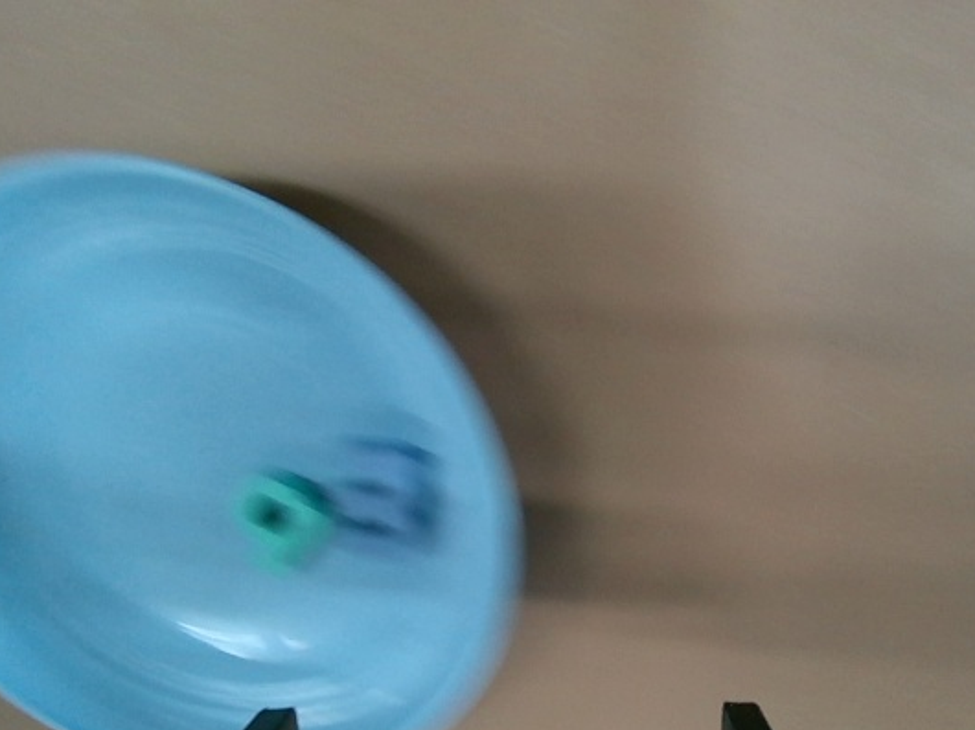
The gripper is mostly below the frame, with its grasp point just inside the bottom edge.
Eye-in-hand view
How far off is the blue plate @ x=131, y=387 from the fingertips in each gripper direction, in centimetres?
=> left by 11.9; up by 7.6; forward by 5.6
